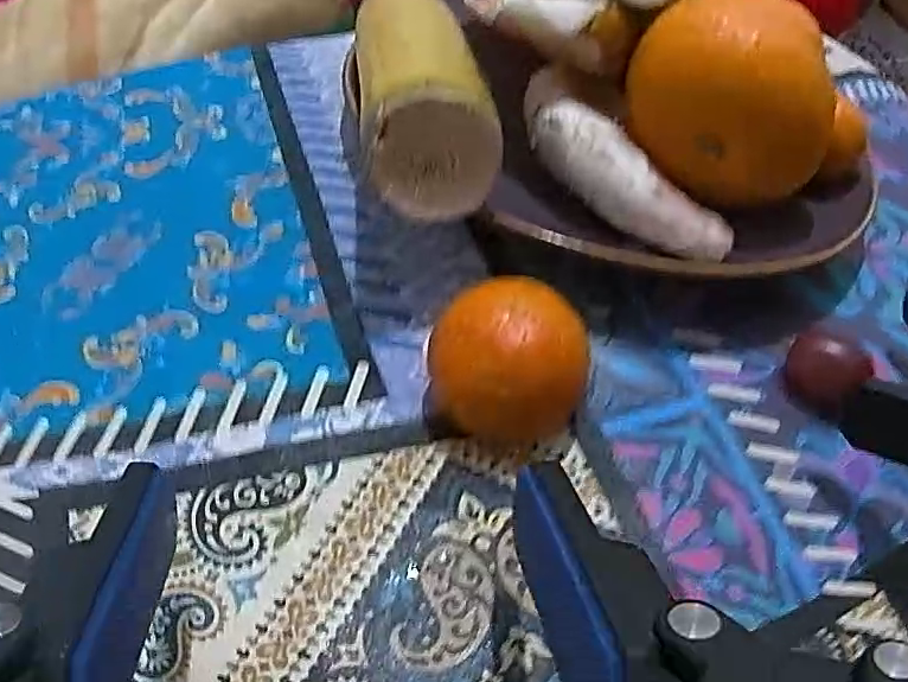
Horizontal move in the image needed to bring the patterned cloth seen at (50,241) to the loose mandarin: right.
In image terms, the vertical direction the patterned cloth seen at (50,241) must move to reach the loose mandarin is down.
